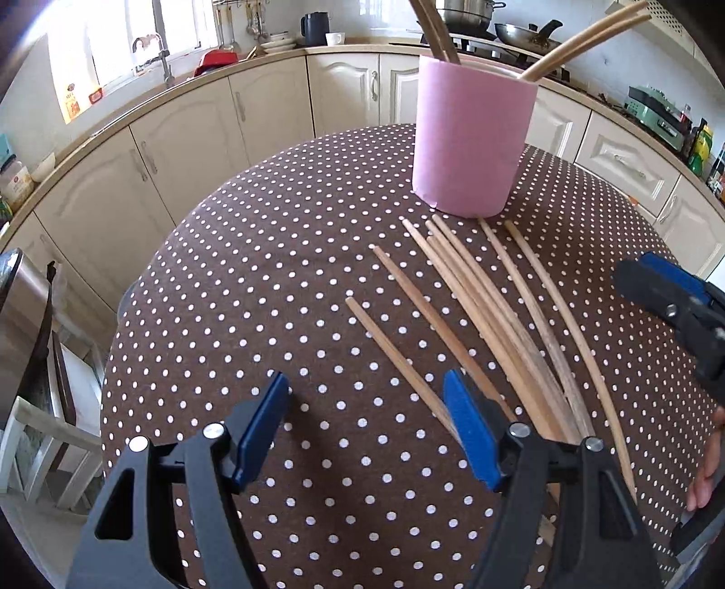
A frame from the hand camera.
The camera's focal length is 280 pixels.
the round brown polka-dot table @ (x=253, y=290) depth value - 154 mm
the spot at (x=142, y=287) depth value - 159 mm
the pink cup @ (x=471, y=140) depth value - 141 mm
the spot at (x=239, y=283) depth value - 158 mm
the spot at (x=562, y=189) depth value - 223 mm
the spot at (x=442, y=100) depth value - 131 mm
